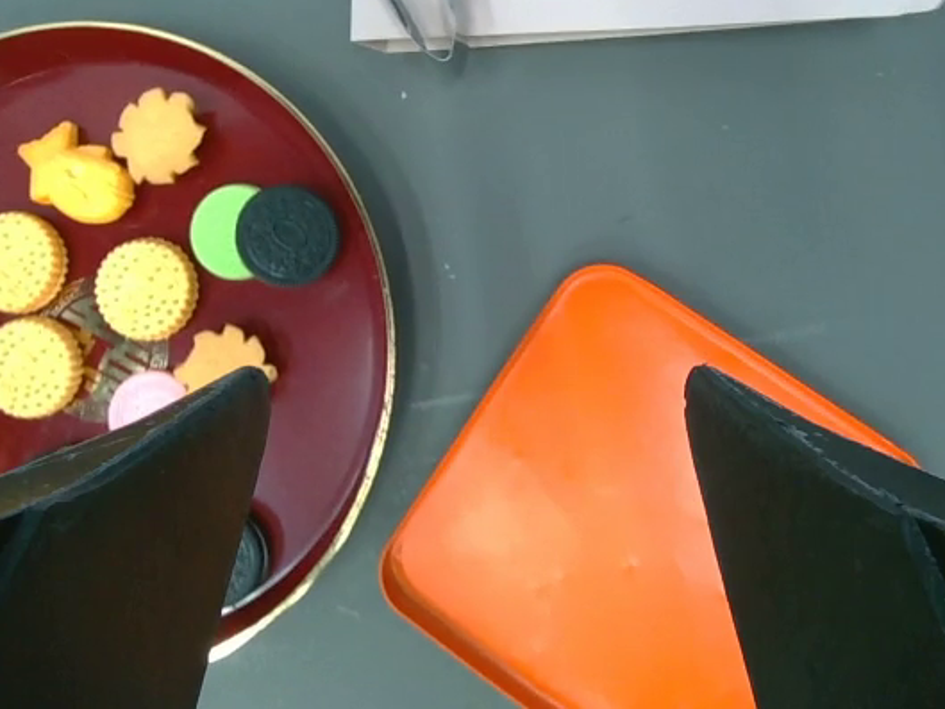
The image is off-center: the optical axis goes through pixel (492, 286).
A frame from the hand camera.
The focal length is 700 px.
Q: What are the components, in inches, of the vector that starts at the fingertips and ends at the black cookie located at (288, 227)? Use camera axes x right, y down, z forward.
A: -3.4, -1.8, 6.3
